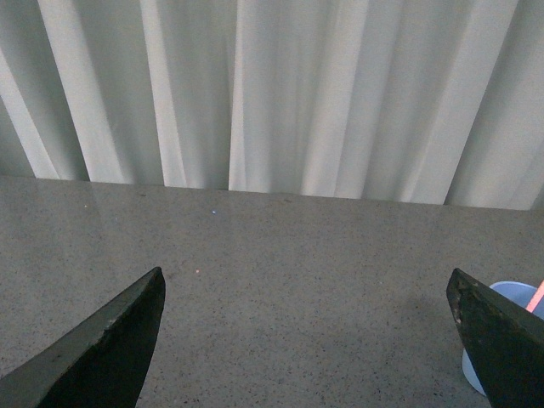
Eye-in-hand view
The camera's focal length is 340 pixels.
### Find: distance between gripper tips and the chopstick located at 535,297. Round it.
Approx. 30 cm.

